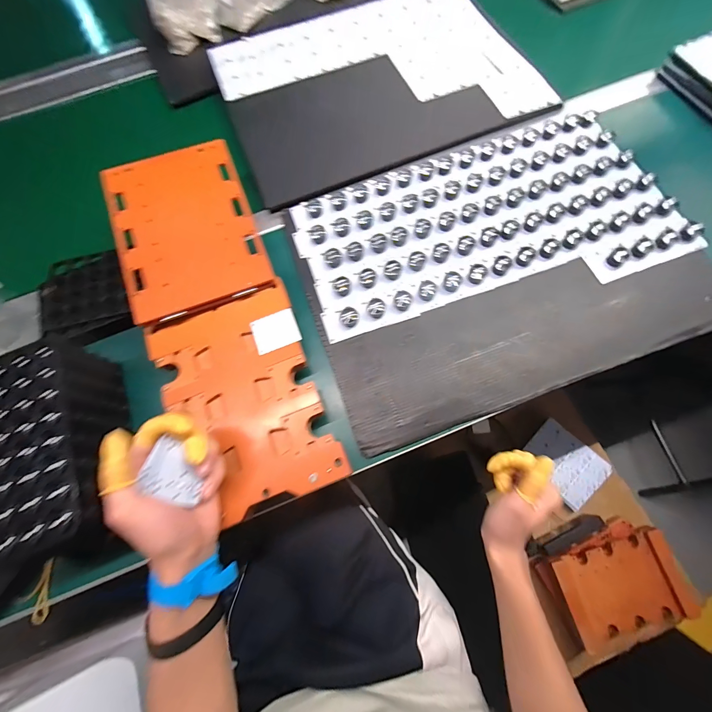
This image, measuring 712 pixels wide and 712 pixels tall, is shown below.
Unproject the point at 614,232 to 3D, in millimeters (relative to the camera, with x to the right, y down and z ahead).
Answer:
(334, -159, 411)

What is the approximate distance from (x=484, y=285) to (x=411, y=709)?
489 millimetres

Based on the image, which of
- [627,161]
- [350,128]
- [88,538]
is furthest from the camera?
[350,128]

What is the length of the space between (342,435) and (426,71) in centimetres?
59.4

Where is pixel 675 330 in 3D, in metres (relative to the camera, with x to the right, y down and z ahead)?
(0.371, -0.030, 0.369)

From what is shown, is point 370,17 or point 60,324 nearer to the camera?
point 60,324

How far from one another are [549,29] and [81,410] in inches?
60.25

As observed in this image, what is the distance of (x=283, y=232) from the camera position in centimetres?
45.2

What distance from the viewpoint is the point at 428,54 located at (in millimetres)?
535

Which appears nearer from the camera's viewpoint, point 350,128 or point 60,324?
point 60,324

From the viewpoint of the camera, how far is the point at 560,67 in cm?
105.8

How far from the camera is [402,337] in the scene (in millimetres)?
390

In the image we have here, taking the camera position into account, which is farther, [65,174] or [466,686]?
[65,174]

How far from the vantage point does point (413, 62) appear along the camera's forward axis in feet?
1.740

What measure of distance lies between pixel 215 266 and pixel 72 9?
152.2 centimetres

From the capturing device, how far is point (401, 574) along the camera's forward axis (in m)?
0.421

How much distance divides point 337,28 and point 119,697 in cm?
103.8

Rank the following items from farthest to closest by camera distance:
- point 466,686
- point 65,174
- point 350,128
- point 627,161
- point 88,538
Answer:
point 65,174 → point 350,128 → point 627,161 → point 466,686 → point 88,538

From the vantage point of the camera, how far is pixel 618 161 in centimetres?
44.0

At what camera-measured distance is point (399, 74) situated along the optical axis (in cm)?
52.2

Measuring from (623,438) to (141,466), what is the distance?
4.163ft

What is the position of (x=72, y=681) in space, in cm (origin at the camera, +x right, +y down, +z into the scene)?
(-33.3, 38.1, 37.4)

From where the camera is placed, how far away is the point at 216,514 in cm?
29.5
